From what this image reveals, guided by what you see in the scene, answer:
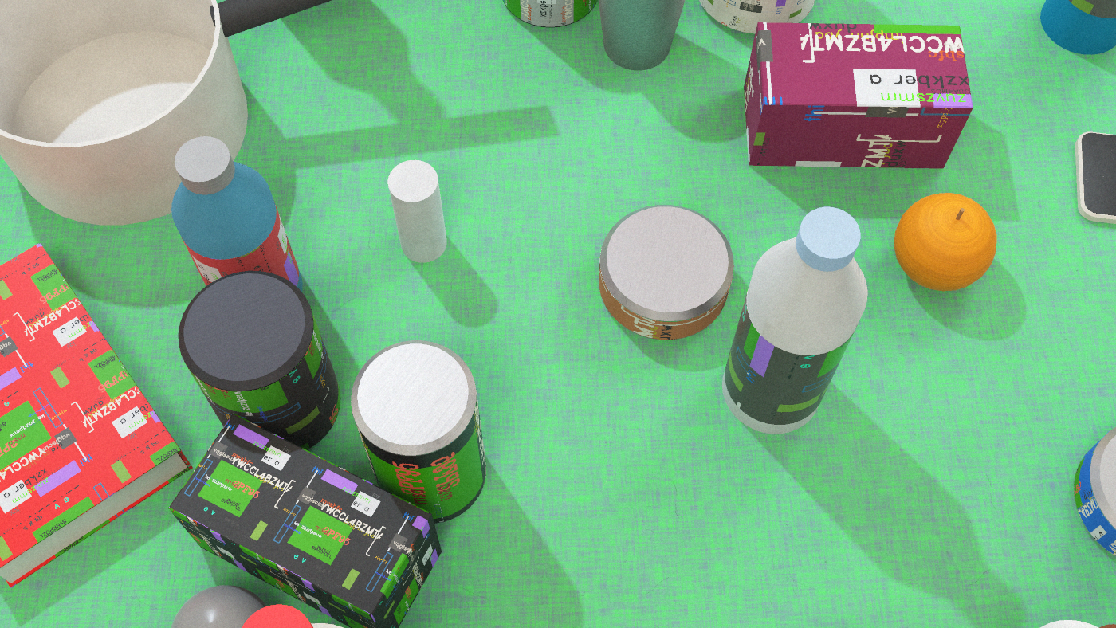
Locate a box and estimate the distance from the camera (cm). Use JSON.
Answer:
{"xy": [855, 95], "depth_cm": 82.0}

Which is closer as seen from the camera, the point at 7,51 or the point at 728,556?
the point at 728,556

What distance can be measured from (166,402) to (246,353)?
0.442 feet

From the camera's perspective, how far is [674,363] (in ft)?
2.663

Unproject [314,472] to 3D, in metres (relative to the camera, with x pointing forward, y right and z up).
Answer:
(0.700, -0.134, -0.087)

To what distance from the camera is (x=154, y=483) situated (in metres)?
0.765

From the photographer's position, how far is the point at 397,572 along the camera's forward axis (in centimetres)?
67.6

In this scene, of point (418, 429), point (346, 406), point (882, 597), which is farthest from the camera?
point (346, 406)

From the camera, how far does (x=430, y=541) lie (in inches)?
28.21

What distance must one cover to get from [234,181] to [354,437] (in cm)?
17.6

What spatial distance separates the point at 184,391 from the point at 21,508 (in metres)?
0.118

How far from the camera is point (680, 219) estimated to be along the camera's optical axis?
0.819 meters

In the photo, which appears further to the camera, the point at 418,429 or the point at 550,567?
the point at 550,567

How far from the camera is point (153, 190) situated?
832 millimetres

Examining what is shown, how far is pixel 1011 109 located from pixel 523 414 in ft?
1.358

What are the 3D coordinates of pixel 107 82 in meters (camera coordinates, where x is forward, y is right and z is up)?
(0.905, -0.320, 0.164)

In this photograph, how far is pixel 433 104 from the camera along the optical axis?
90.3cm

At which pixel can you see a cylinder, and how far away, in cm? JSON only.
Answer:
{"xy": [418, 210], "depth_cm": 78.7}

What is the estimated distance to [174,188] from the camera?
84.2 cm
